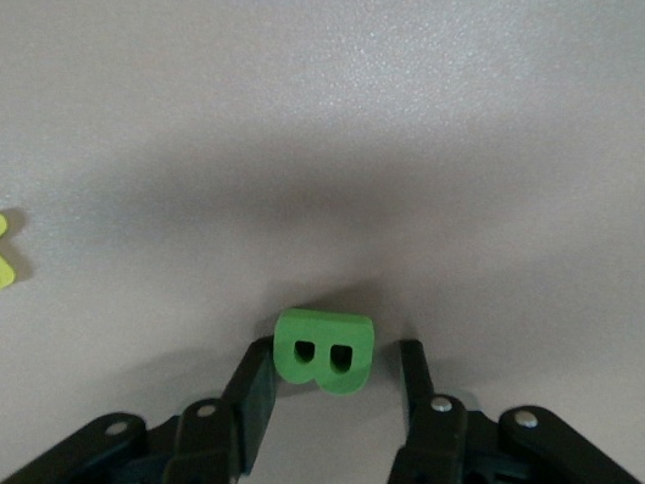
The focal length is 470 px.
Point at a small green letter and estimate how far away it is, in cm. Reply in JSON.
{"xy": [321, 346], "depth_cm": 14.5}
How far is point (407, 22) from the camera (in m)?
0.14
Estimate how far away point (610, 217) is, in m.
0.15
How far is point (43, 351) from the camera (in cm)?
15.4
